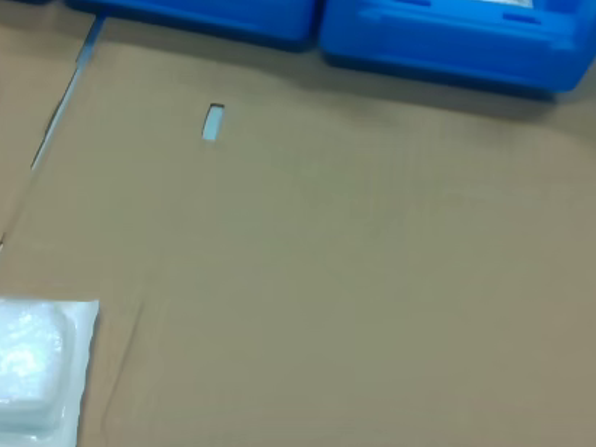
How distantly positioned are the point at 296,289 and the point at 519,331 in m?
0.109

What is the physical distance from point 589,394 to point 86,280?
0.239 meters

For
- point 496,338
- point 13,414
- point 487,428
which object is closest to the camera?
point 13,414

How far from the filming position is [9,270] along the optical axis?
0.420 metres

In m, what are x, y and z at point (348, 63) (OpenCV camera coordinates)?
(0.030, -0.095, 0.527)

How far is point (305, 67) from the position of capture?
0.525m

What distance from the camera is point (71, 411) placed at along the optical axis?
0.377 m

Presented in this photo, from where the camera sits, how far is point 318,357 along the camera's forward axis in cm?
41.4

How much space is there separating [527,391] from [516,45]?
0.612ft

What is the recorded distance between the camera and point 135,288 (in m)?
0.423

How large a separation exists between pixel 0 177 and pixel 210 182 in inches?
4.19

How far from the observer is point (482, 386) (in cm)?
41.7

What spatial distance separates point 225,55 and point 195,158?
0.267ft

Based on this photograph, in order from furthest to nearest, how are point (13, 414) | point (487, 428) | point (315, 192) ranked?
point (315, 192) > point (487, 428) > point (13, 414)

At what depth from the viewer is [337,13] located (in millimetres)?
484

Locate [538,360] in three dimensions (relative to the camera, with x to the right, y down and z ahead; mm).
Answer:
(112, 64, 430)

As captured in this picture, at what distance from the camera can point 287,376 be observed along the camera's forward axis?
16.02 inches

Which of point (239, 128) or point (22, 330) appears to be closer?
point (22, 330)

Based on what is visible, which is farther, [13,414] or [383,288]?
[383,288]

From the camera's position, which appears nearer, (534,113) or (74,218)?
(74,218)

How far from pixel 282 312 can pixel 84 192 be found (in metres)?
0.119

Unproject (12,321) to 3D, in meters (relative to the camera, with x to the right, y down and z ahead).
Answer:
(-0.119, 0.041, 0.373)

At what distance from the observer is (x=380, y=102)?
51.7 cm
